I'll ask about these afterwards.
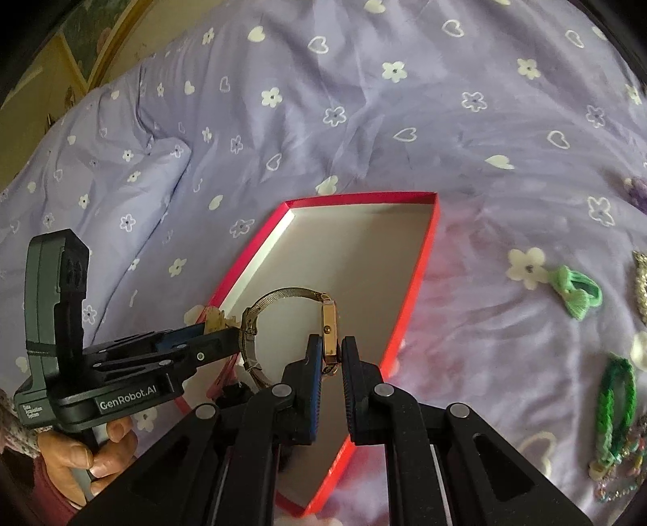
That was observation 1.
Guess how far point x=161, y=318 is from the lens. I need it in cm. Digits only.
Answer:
32
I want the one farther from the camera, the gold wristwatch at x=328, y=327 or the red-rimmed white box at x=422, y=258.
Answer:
red-rimmed white box
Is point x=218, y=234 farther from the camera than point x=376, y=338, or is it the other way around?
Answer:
point x=218, y=234
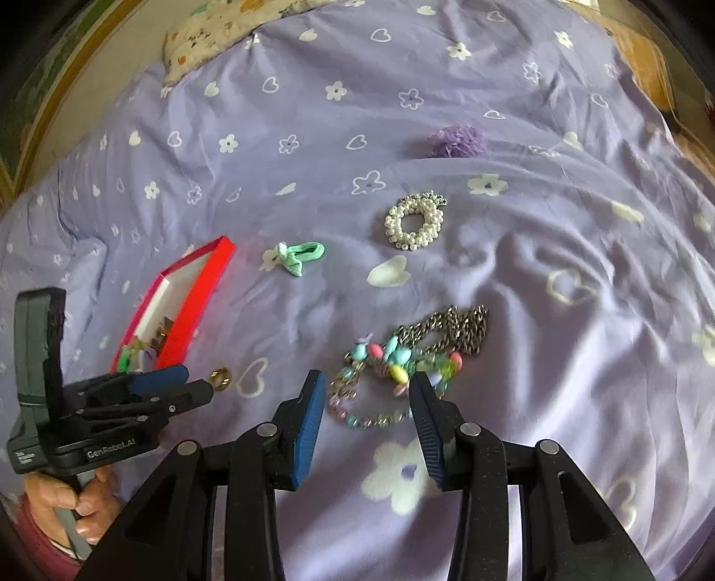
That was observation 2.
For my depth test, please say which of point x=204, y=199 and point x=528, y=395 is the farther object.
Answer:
point x=204, y=199
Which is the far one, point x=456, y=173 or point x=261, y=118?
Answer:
point x=261, y=118
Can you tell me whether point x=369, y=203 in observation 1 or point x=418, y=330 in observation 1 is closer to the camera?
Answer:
point x=418, y=330 in observation 1
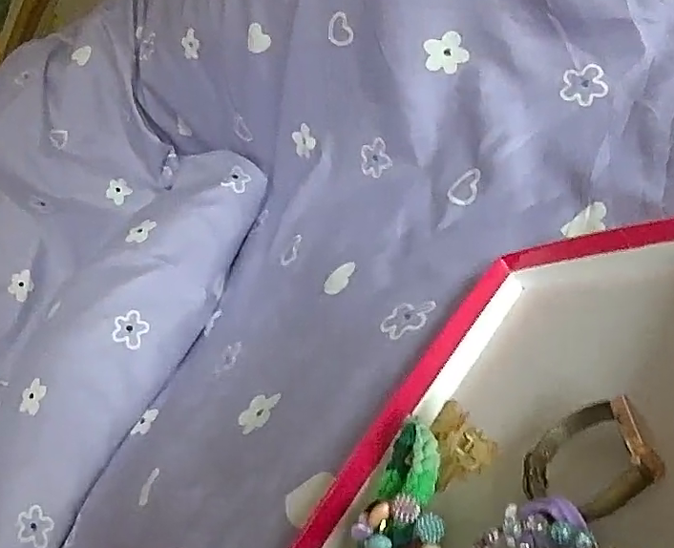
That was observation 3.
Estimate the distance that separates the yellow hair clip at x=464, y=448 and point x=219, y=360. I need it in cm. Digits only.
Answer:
40
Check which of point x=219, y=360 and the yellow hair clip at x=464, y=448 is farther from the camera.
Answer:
point x=219, y=360
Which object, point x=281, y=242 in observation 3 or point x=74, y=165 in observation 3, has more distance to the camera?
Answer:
point x=74, y=165 in observation 3
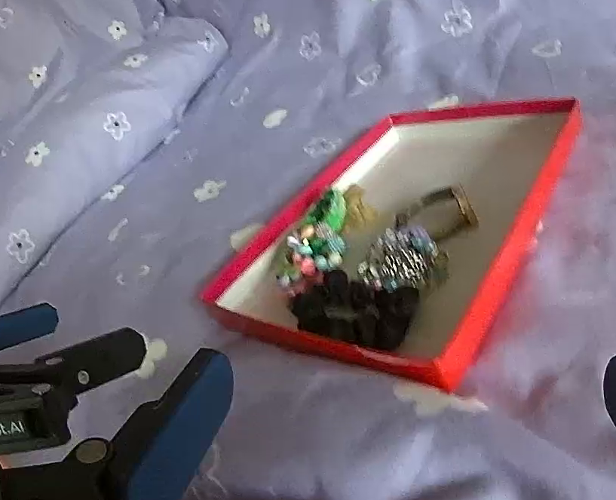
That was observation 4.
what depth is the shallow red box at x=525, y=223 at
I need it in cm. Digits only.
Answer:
25
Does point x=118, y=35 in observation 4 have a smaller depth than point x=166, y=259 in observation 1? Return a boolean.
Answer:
False
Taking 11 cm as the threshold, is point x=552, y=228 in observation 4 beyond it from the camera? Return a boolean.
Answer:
True
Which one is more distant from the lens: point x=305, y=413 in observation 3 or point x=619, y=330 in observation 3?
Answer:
point x=305, y=413 in observation 3
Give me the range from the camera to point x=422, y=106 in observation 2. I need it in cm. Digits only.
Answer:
39
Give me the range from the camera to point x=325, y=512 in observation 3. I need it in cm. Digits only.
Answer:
29
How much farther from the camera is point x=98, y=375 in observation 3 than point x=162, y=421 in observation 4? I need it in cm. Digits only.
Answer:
55
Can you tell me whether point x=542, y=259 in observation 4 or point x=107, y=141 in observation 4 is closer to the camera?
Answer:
point x=542, y=259 in observation 4
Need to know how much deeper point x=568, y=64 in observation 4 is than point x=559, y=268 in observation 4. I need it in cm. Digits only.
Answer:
17
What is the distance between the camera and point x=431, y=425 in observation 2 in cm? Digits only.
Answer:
8
